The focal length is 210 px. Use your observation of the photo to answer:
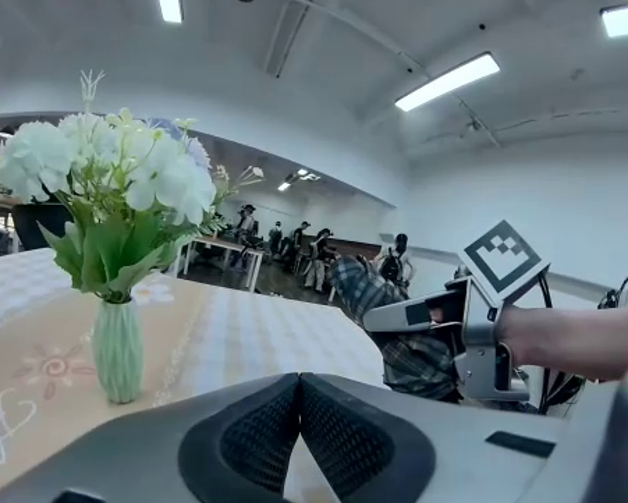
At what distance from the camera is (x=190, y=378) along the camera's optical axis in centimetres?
40.4

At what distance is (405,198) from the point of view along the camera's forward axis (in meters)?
5.678

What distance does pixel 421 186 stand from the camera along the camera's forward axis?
531.9 centimetres

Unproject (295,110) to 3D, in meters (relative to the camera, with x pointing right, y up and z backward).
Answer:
(-0.366, 3.150, -4.290)

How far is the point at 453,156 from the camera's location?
15.185 ft

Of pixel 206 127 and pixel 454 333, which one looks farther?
pixel 206 127

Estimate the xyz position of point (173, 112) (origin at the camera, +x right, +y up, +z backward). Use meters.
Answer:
(-2.755, 2.896, -3.378)

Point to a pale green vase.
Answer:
(119, 354)

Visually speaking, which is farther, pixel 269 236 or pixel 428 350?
pixel 269 236

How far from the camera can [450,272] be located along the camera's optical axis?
4.234 m

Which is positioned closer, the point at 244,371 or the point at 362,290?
the point at 362,290

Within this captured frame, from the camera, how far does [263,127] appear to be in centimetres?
413.8

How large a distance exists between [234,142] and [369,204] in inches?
174.45

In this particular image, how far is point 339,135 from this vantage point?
4.763 meters

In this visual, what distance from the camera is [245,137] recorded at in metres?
4.055

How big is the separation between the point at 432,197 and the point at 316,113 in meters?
3.434

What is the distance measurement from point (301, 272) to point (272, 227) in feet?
6.198

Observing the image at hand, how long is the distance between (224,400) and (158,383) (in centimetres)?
46.7
